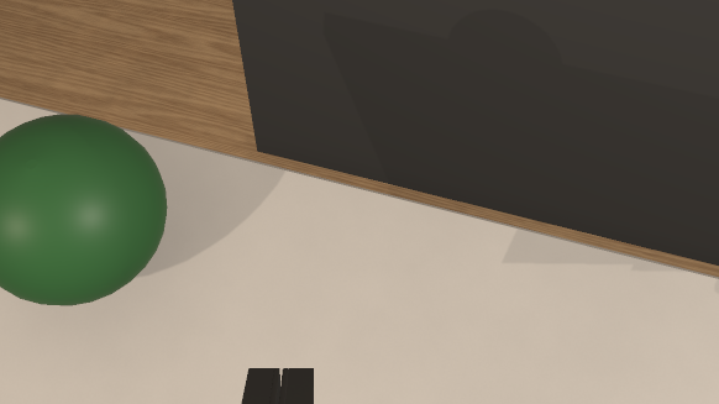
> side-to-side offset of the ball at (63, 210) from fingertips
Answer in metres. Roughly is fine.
0.08 metres left
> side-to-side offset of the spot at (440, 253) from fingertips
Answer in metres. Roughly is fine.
0.06 metres right
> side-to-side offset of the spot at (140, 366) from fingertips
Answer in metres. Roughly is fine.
0.06 metres left
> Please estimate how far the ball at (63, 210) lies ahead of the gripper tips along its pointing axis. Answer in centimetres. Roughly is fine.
6 centimetres
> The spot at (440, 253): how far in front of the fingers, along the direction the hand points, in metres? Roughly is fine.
0.12 metres
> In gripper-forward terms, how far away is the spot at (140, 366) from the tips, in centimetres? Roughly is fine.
8 centimetres
